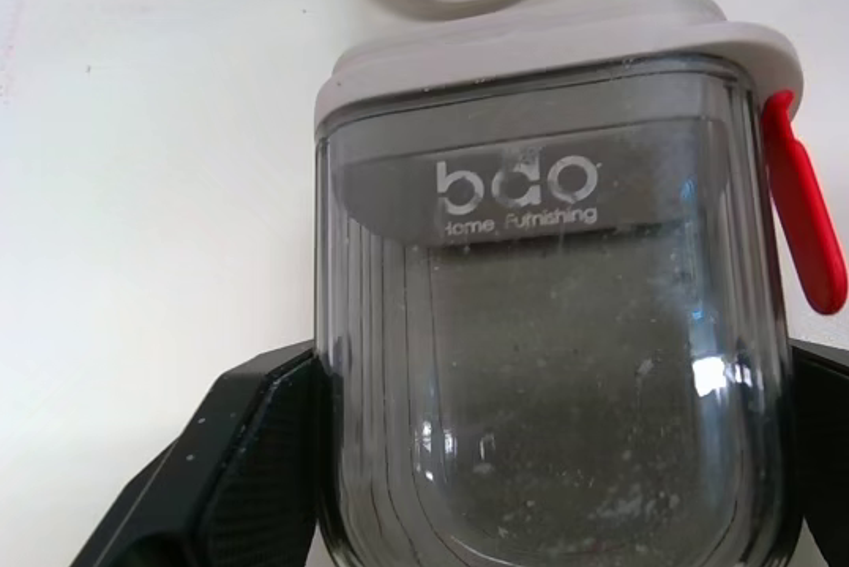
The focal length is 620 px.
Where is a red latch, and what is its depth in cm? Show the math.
Location: (796, 188)
Edges: (769, 100), (834, 311)
Size in pixels = sqrt((834 - 769)^2 + (311 - 100)^2) = 221 px
Actual size ≈ 3.3 cm
Distance from the camera = focal length * actual size / size in pixels = 620 * 3.3 / 221 = 9.3 cm
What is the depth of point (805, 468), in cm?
8.7
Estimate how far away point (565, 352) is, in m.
0.084
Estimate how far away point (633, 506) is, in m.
0.078
